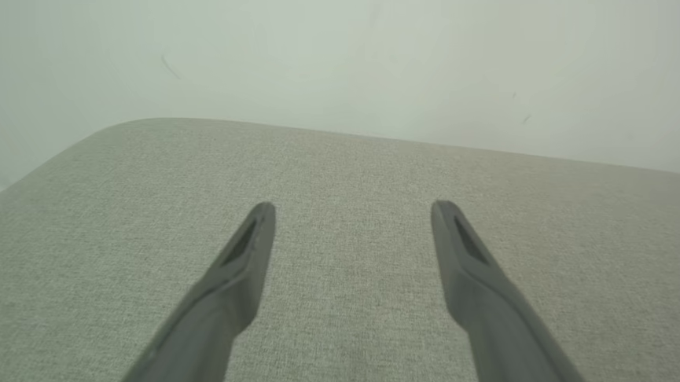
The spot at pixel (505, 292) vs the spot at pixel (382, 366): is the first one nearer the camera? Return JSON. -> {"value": true}
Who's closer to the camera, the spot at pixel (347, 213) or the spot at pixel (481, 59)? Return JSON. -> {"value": "spot at pixel (347, 213)"}
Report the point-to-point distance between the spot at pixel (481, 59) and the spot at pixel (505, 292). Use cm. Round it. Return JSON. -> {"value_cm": 58}
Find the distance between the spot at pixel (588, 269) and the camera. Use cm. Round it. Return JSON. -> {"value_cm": 27}
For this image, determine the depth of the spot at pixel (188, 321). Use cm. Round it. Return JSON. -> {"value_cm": 7}
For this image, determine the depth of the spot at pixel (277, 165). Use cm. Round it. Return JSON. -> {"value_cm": 37}
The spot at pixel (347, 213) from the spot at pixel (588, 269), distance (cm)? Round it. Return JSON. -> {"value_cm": 18}
